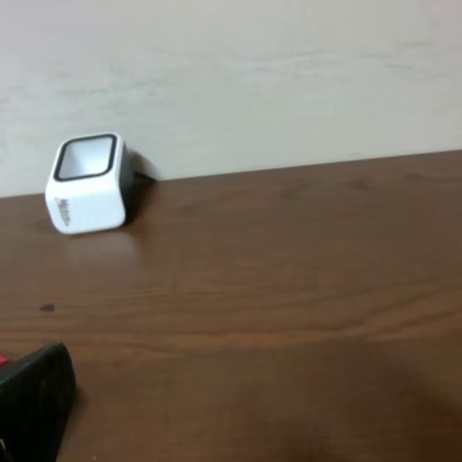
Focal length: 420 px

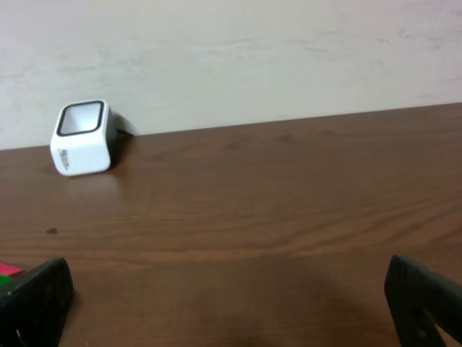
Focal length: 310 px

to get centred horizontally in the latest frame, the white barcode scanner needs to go right.
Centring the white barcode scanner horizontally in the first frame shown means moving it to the right.
